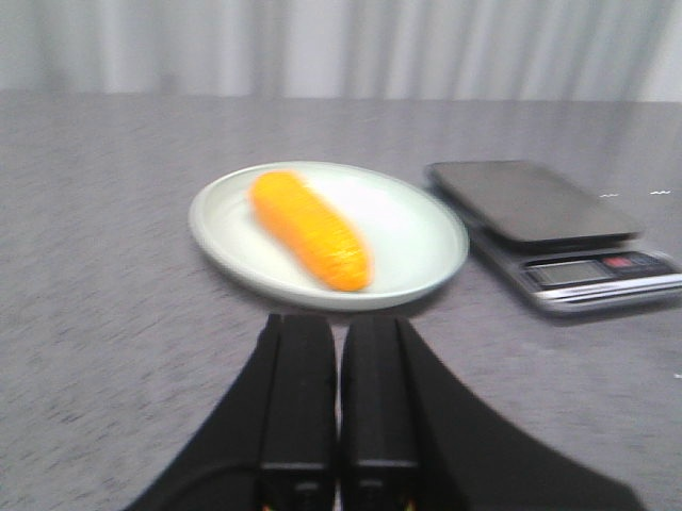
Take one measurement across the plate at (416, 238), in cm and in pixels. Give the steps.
Actual size: about 19.6 cm
Opposite edges: (190, 225), (467, 246)
Size in the image = sqrt((467 - 190)^2 + (246 - 225)^2) = 278 px
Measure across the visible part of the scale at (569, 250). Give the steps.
Actual size: about 20.1 cm
Opposite edges: (427, 170), (650, 302)
Size in the image = sqrt((650 - 427)^2 + (302 - 170)^2) = 259 px
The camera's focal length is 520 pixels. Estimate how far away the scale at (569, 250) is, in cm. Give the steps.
Depth = focal length * actual size / size in the image = 520 * 20.1 / 259 = 40.4 cm
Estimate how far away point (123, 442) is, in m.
0.24
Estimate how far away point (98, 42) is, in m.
0.63
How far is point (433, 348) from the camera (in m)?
0.32
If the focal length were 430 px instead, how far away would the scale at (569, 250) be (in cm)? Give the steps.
Depth = focal length * actual size / size in the image = 430 * 20.1 / 259 = 33.4 cm
